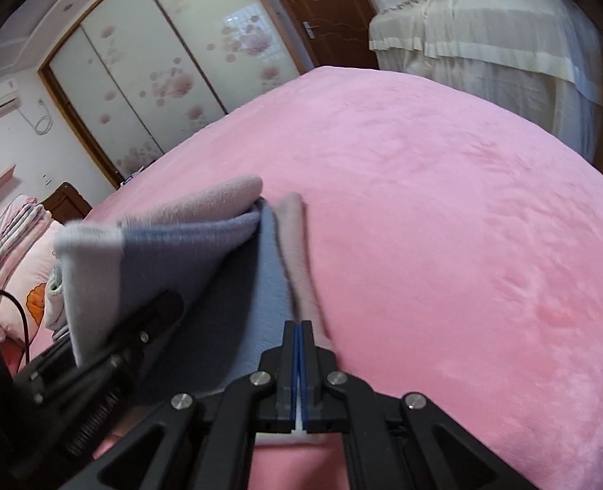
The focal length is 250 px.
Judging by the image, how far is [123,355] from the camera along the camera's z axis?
0.285 feet

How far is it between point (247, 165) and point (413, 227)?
31.3cm

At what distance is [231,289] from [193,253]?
0.144ft

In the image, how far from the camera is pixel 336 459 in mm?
91

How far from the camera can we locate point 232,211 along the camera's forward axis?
212 millimetres

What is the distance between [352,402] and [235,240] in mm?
151

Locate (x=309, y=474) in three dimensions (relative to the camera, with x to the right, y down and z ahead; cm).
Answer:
(0.5, 11.5, 8.8)

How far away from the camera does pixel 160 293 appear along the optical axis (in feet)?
0.437

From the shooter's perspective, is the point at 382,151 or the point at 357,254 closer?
the point at 357,254

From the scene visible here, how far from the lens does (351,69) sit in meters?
0.749

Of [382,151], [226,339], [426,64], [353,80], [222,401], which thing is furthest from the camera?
[426,64]

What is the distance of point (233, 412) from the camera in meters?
0.057

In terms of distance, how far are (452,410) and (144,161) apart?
8.791 feet

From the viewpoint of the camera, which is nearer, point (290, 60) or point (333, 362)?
point (333, 362)

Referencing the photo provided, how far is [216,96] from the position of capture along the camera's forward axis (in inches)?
69.71

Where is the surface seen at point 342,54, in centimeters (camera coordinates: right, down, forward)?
(43.2, -203.1, 209.9)

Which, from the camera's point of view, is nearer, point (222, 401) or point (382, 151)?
point (222, 401)

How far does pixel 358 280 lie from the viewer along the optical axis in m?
0.162

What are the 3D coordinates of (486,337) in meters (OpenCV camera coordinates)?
(0.098, 0.046, 0.100)

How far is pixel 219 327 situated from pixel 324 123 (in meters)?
0.374

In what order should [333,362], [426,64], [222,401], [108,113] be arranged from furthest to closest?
[108,113] > [426,64] > [333,362] > [222,401]

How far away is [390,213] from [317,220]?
0.209ft

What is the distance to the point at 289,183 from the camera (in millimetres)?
290
